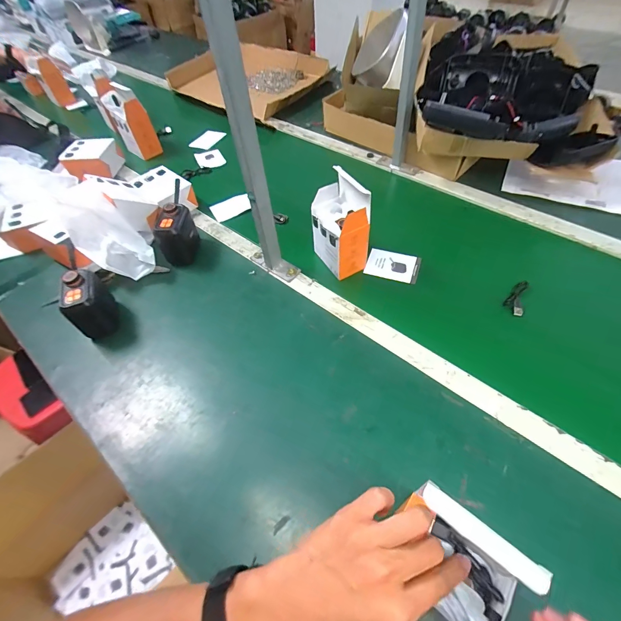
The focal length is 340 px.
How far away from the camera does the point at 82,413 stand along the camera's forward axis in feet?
1.659

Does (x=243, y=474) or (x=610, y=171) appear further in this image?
(x=610, y=171)

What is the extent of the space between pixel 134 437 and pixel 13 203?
0.601 m

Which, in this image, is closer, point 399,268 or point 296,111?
point 399,268

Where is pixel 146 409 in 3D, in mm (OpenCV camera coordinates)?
(-243, 147, 501)

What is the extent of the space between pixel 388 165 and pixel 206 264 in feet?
1.695

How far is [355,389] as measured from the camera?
0.503m

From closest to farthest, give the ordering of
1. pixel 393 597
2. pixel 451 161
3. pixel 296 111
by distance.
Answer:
pixel 393 597 < pixel 451 161 < pixel 296 111

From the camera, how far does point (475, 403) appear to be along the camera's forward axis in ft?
1.593

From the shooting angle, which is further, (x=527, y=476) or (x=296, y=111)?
(x=296, y=111)

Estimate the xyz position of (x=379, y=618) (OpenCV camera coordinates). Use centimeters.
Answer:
(4.7, 21.1, 23.1)

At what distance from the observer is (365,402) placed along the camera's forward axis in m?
0.490

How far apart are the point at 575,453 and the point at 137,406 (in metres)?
0.609

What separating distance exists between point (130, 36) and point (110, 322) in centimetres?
157.8

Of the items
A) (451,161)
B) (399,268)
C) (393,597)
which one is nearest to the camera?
(393,597)

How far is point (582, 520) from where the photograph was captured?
399 mm

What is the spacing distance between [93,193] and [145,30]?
1.437 metres

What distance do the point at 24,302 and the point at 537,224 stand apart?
1009 mm

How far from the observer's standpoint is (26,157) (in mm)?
876

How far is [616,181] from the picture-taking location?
74.9 centimetres

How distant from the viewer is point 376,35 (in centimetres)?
82.1

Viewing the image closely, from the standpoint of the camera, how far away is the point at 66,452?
81.0cm

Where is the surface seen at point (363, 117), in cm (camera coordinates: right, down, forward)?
(13.7, -49.8, 87.4)
